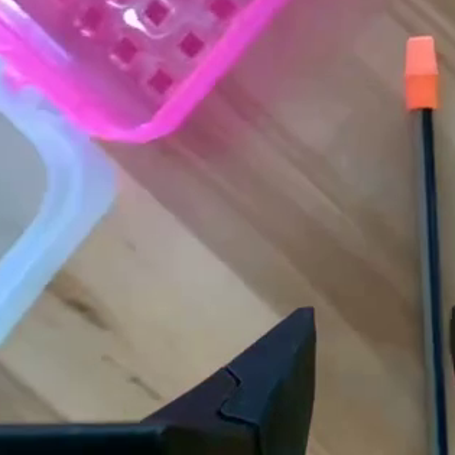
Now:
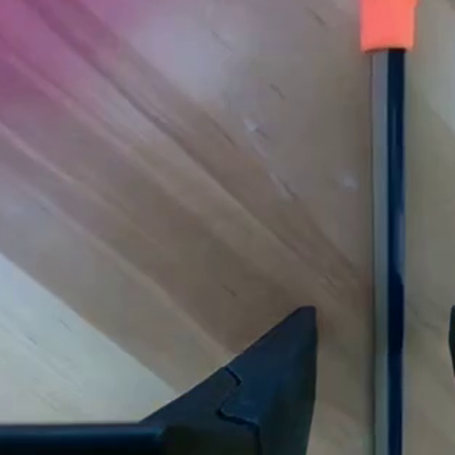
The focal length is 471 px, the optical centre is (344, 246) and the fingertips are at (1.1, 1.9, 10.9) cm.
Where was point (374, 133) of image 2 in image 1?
[419, 161]
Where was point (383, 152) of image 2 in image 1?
[425, 172]
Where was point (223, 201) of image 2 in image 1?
[333, 212]
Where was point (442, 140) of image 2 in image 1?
out of view
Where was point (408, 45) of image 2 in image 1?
[434, 106]
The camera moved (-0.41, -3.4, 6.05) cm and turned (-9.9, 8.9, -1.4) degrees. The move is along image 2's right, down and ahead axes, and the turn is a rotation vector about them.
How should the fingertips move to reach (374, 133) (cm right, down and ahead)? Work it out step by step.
Match in image 1: (419, 161)
Lens distortion: small
With the camera's turn undone = (419, 161) rotated by (9.9, -8.9, 1.4) degrees = (350, 76)
Shift in y = 76 − 133 = -57 px
Pixels from centre = 76 − 246 = -170 px
Depth = (focal length × move down − pixels from centre × move ahead) ÷ shift = (471 × (-3.4) − (-170) × 6.05) ÷ (-57) = (-1601.4 − (-1028.5)) ÷ (-57) = -572.9 ÷ (-57) = 10.1 cm
Right of the camera = (x − centre x) × depth ÷ focal length = (374 − 344) × 10.1 ÷ 471 = 0.6 cm
Down from the camera = (y − centre y) × depth ÷ focal length = (133 − 246) × 10.1 ÷ 471 = -2.4 cm
From the fingertips = (right, down, depth) − fingertips = (0.6, -2.4, 10.1) − (1.1, 1.9, 10.9) = (-0.5, -4.3, -0.8) cm
Would the fingertips close on that exact spot? no
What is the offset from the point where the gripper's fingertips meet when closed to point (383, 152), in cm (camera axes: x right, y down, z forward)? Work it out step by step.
Match in image 1: (425, 172)
Lens distortion: small
With the camera's turn undone = (425, 172) rotated by (9.9, -8.9, 1.4) degrees = (356, 88)
Shift in y = 88 − 152 = -64 px
Pixels from centre = 88 − 246 = -158 px
Depth = (focal length × move down − pixels from centre × move ahead) ÷ shift = (471 × (-3.4) − (-158) × 6.05) ÷ (-64) = (-1601.4 − (-955.9)) ÷ (-64) = -645.5 ÷ (-64) = 10.1 cm
Right of the camera = (x − centre x) × depth ÷ focal length = (383 − 344) × 10.1 ÷ 471 = 0.8 cm
Down from the camera = (y − centre y) × depth ÷ focal length = (152 − 246) × 10.1 ÷ 471 = -2.0 cm
From the fingertips = (right, down, depth) − fingertips = (0.8, -2.0, 10.1) − (1.1, 1.9, 10.9) = (-0.3, -3.9, -0.8) cm
Would the fingertips close on that exact spot? no
